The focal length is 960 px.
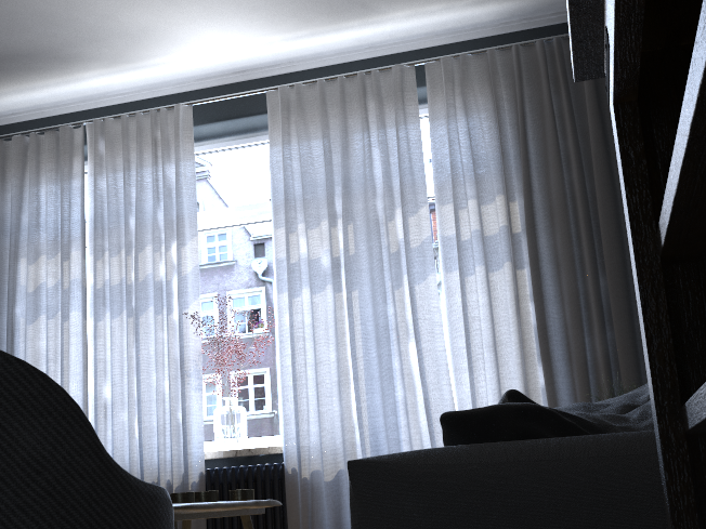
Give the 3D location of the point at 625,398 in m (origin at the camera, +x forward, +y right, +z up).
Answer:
(2.01, 0.57, -0.28)

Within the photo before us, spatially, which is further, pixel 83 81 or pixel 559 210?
pixel 83 81

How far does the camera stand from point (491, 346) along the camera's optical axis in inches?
186

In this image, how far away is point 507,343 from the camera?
467 centimetres

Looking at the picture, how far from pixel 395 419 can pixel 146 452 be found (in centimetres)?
135

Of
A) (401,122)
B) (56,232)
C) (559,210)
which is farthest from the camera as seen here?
(56,232)

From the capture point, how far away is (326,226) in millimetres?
5080

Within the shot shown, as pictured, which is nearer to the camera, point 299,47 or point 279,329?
point 279,329

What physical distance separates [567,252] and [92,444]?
3474 millimetres

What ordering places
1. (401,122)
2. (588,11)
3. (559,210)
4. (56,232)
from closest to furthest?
(588,11)
(559,210)
(401,122)
(56,232)

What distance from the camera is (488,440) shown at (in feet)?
5.33

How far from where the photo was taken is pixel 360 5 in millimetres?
4954

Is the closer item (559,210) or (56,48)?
(559,210)

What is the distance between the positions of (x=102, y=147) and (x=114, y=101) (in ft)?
1.30

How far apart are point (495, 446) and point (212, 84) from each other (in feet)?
14.6

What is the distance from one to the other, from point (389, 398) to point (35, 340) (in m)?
2.08

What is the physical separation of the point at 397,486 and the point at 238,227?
4296 millimetres

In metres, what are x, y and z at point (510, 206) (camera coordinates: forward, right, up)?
(4.80, 0.79, 0.29)

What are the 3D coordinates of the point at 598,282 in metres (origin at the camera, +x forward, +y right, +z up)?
(4.61, 1.17, -0.09)

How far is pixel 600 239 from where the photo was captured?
15.5 ft

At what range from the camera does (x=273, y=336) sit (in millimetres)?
5427

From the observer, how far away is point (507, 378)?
4.63 meters

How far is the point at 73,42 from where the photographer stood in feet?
16.8
